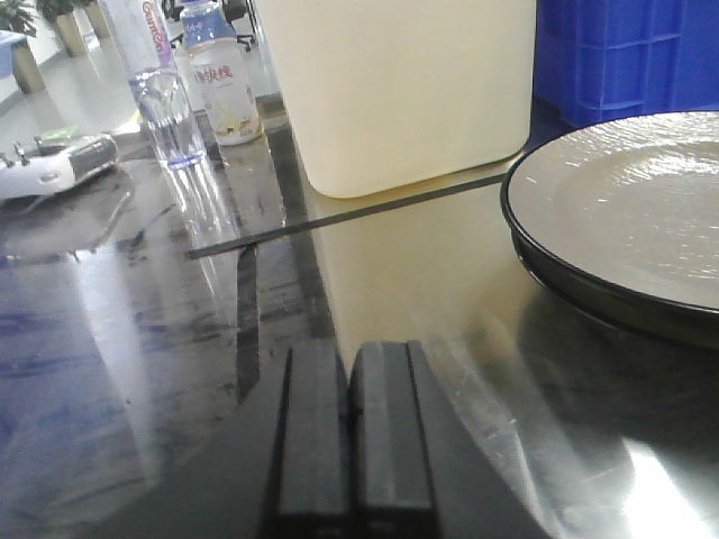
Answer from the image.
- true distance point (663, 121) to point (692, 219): 9 centimeters
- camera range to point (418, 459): 8 centimeters
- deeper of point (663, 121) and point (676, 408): Point (663, 121)
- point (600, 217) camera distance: 34 centimeters
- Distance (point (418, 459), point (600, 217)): 30 centimeters
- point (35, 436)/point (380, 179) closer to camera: Point (35, 436)
